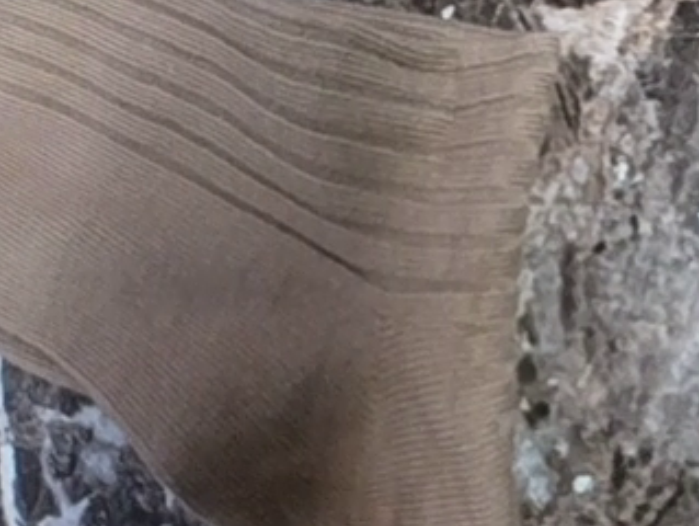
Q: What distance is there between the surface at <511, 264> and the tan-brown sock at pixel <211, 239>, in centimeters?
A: Approximately 5.0 centimeters.
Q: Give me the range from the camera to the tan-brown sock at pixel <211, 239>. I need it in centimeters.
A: I'd estimate 12.7 centimeters.
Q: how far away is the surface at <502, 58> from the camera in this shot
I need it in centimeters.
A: Roughly 11.9 centimeters.
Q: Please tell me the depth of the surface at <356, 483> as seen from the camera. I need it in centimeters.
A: Its depth is about 11.8 centimeters.
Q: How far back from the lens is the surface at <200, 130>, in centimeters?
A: Around 13.0 centimeters.
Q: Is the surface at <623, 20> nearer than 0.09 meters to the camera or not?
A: No.
